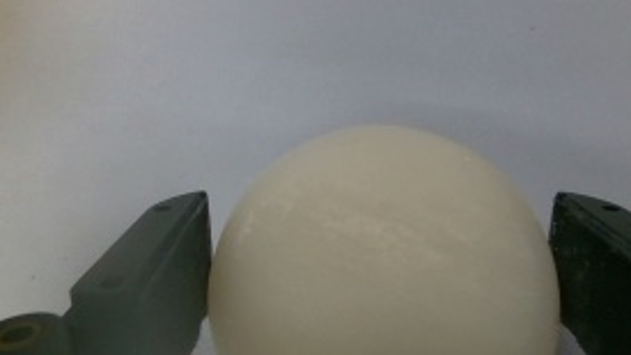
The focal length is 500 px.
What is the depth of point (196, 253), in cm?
9.0
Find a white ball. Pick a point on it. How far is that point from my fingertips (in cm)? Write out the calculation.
Where the fingertips would meet: at (373, 221), depth ≈ 11.2 cm
White ball: at (384, 282), depth ≈ 7.8 cm
Forward = object depth − fingertip depth = 7.8 − 11.2 = -3.4 cm
Right of the fingertips ≈ -0.1 cm
Down from the fingertips ≈ 0.8 cm
Straight-line distance = √(forward² + right² + down²) = √((-3.4)² + (-0.1)² + 0.8²) = 3.5 cm
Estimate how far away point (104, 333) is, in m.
0.07
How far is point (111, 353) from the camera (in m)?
0.07
